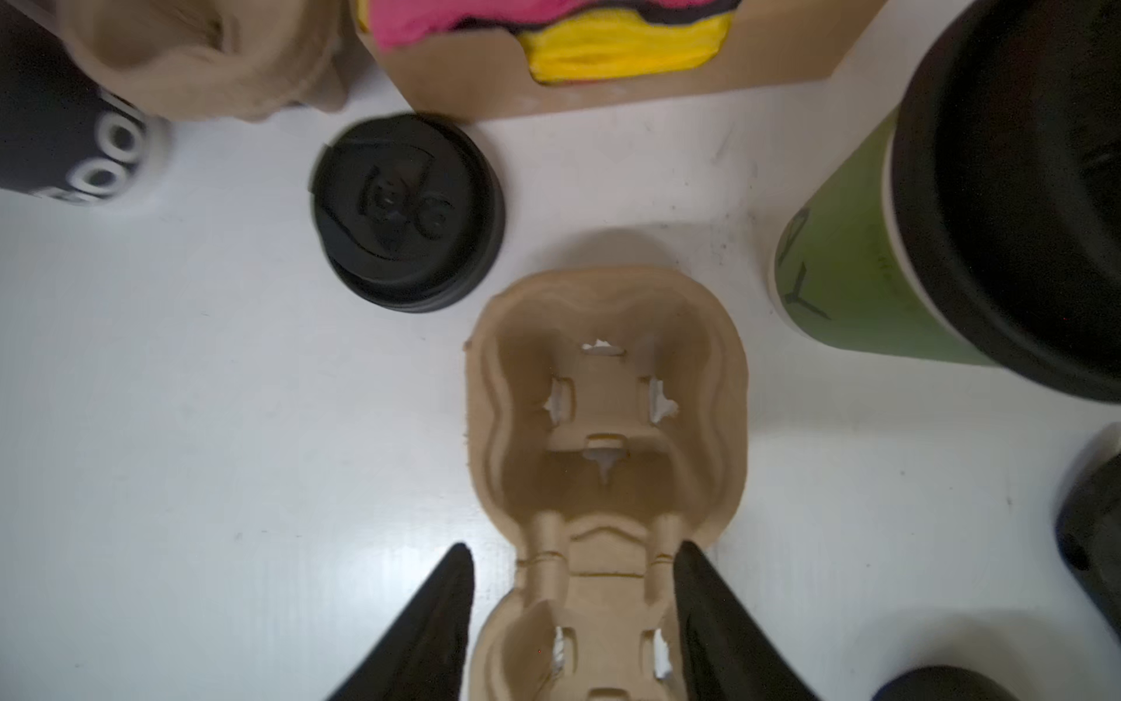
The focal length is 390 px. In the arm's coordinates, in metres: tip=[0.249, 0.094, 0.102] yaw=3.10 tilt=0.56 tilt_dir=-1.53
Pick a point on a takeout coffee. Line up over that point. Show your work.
Takeout coffee: at (849, 285)
Going straight down, the gripper lands at: (578, 484)
Offset right in the picture ≈ 0.084 m
Offset up in the picture ≈ 0.069 m
Picture right, in the arm's axes = (cos(yaw), sin(yaw)) = (cos(3.10), sin(3.10)) = (-0.999, 0.042)
Picture up, in the arm's axes = (-sin(yaw), cos(yaw)) = (-0.042, -0.999)
Move = offset right * picture right + offset up * picture up = 0.084 * (-0.999, 0.042) + 0.069 * (-0.042, -0.999) = (-0.087, -0.065) m
Target = tip + move = (0.249, 0.094) + (-0.087, -0.065) = (0.162, 0.029) m
Distance to move = sqrt((-0.087)^2 + (-0.065)^2) = 0.109 m
Lined up to begin with (within 0.02 m)? 0.109 >= 0.02, so no
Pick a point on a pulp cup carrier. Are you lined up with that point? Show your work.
Pulp cup carrier: at (606, 424)
Going straight down, the gripper lands at: (578, 484)
Offset right in the picture ≈ 0.012 m
Offset up in the picture ≈ 0.021 m
Picture right, in the arm's axes = (cos(yaw), sin(yaw)) = (cos(3.10), sin(3.10)) = (-0.999, 0.042)
Picture up, in the arm's axes = (-sin(yaw), cos(yaw)) = (-0.042, -0.999)
Move = offset right * picture right + offset up * picture up = 0.012 * (-0.999, 0.042) + 0.021 * (-0.042, -0.999) = (-0.013, -0.020) m
Target = tip + move = (0.249, 0.094) + (-0.013, -0.020) = (0.236, 0.074) m
Distance to move = sqrt((-0.013)^2 + (-0.020)^2) = 0.024 m
Lined up (within 0.02 m)? 0.024 >= 0.02, so no
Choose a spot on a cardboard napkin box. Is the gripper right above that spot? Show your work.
Cardboard napkin box: at (606, 90)
Going straight down, the gripper lands at: (578, 484)
Offset right in the picture ≈ 0.013 m
Offset up in the picture ≈ 0.167 m
Picture right, in the arm's axes = (cos(yaw), sin(yaw)) = (cos(3.10), sin(3.10)) = (-0.999, 0.042)
Picture up, in the arm's axes = (-sin(yaw), cos(yaw)) = (-0.042, -0.999)
Move = offset right * picture right + offset up * picture up = 0.013 * (-0.999, 0.042) + 0.167 * (-0.042, -0.999) = (-0.020, -0.166) m
Target = tip + move = (0.249, 0.094) + (-0.020, -0.166) = (0.229, -0.072) m
Distance to move = sqrt((-0.020)^2 + (-0.166)^2) = 0.167 m
Lined up (within 0.02 m)? 0.167 >= 0.02, so no
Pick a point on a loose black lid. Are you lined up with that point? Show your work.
Loose black lid: at (406, 213)
Going straight down, the gripper lands at: (578, 484)
Offset right in the picture ≈ -0.077 m
Offset up in the picture ≈ 0.110 m
Picture right, in the arm's axes = (cos(yaw), sin(yaw)) = (cos(3.10), sin(3.10)) = (-0.999, 0.042)
Picture up, in the arm's axes = (-sin(yaw), cos(yaw)) = (-0.042, -0.999)
Move = offset right * picture right + offset up * picture up = -0.077 * (-0.999, 0.042) + 0.110 * (-0.042, -0.999) = (0.072, -0.113) m
Target = tip + move = (0.249, 0.094) + (0.072, -0.113) = (0.321, -0.019) m
Distance to move = sqrt(0.072^2 + (-0.113)^2) = 0.134 m
Lined up (within 0.02 m)? 0.134 >= 0.02, so no
